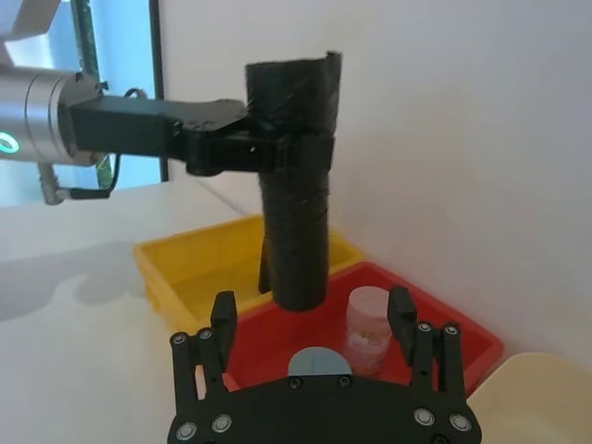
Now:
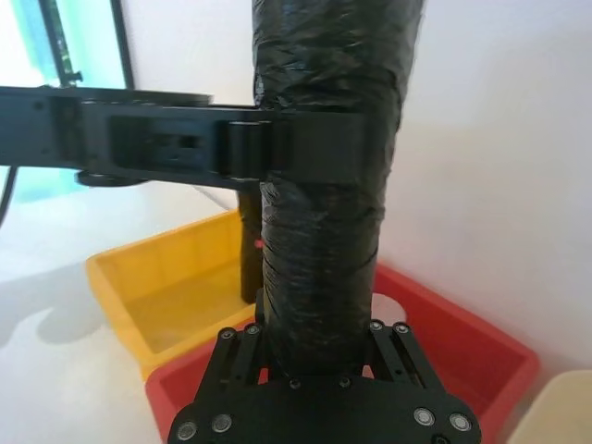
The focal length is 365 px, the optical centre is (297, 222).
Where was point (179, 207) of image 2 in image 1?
[200, 211]
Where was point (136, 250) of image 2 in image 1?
[172, 242]
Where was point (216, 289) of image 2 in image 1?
[236, 281]
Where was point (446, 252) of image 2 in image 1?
[433, 257]
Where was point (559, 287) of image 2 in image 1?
[519, 287]
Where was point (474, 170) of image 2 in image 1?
[458, 192]
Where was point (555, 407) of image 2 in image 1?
[510, 378]
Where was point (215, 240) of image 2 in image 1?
[237, 239]
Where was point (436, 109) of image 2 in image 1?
[430, 142]
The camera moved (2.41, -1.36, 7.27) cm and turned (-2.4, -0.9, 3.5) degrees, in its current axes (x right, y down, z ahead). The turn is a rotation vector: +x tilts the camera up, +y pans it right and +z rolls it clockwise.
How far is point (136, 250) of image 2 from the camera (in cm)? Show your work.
In image 1: (172, 242)
Lens distortion: small
Corrected for the turn = (172, 242) rotated by (2.4, 0.9, -3.5) degrees = (180, 234)
Shift in x = 180 - 136 = 44 px
Pixels from centre = 180 - 297 = -117 px
Depth = (focal length · move right - pixels from centre · move ahead) / shift = (365 · 2.41 - (-117) · 7.27) / 44 = (879.65 - (-850.59)) / 44 = 1730.24 / 44 = 39.3 cm
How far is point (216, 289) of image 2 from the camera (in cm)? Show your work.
In image 1: (236, 281)
Lens distortion: small
Corrected for the turn = (236, 281) rotated by (2.4, 0.9, -3.5) degrees = (245, 269)
Shift in x = 245 - 216 = 29 px
Pixels from centre = 245 - 297 = -52 px
Depth = (focal length · move right - pixels from centre · move ahead) / shift = (365 · 2.41 - (-52) · 7.27) / 29 = (879.65 - (-378.04)) / 29 = 1257.69 / 29 = 43.4 cm
